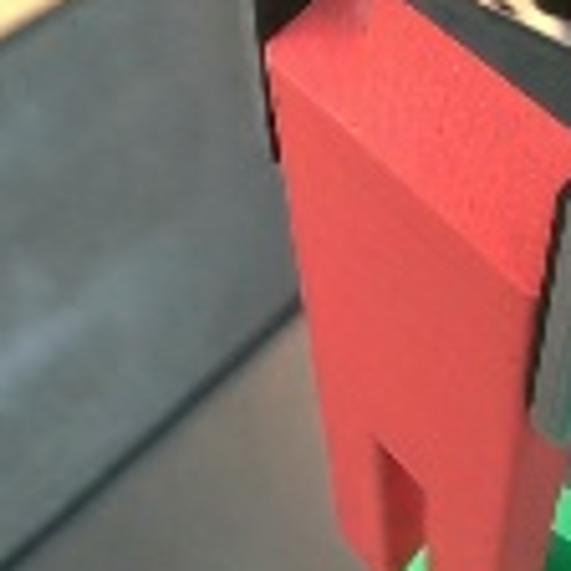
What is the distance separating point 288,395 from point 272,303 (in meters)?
0.059

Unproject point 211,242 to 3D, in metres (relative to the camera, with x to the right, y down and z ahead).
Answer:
(-0.048, -0.021, 0.555)

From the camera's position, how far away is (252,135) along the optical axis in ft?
1.896

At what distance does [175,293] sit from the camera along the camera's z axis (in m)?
0.542

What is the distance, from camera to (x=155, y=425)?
0.523 meters

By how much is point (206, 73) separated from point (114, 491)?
0.737 feet

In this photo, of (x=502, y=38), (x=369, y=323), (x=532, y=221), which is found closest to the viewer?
(x=532, y=221)

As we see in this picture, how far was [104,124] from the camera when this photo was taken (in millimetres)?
551

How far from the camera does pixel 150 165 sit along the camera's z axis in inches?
21.81

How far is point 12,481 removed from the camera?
0.494 meters

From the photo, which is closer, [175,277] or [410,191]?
[410,191]

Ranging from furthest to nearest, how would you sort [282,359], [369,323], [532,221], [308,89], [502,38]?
[282,359] > [502,38] > [369,323] > [308,89] > [532,221]

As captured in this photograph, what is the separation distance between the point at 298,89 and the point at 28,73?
437 mm

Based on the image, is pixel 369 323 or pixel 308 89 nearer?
pixel 308 89

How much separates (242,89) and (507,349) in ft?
1.547

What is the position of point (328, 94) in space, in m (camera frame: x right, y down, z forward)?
(0.008, -0.025, 0.141)

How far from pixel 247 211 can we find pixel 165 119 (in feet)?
0.232

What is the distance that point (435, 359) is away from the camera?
15.0 centimetres

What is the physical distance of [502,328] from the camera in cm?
12.7

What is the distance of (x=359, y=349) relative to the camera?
174 mm

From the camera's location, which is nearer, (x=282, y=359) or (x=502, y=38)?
(x=502, y=38)

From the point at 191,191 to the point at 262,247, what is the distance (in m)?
0.055

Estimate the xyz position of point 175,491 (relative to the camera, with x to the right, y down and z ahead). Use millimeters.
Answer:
(-67, 96, 495)
